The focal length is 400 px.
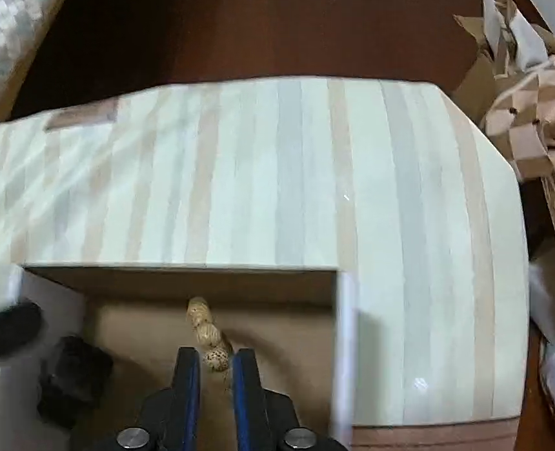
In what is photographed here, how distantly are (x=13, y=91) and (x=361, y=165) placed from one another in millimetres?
546

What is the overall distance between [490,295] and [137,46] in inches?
43.84

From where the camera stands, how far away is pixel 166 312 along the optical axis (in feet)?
0.779

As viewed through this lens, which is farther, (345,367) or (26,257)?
(26,257)

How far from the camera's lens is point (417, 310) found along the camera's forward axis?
0.219 meters

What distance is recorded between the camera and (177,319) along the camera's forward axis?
0.235 m

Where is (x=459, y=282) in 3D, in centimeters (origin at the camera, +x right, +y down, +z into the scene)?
(11.0, 3.2, 21.9)

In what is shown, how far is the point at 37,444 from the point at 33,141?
0.264 meters

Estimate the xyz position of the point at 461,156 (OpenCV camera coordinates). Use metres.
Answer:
(0.123, -0.047, 0.241)

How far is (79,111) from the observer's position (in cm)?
32.0

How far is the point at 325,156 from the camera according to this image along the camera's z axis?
0.262 meters

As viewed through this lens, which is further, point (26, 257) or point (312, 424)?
point (26, 257)

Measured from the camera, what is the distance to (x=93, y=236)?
0.875 ft

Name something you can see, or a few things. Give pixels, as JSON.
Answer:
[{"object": "beaded bracelet", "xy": [208, 337]}]

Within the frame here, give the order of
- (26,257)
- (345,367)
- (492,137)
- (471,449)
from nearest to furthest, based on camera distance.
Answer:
1. (345,367)
2. (471,449)
3. (26,257)
4. (492,137)

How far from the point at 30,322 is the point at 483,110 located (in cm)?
68.2

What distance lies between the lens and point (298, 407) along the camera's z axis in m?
0.206

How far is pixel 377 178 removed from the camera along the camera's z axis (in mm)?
250
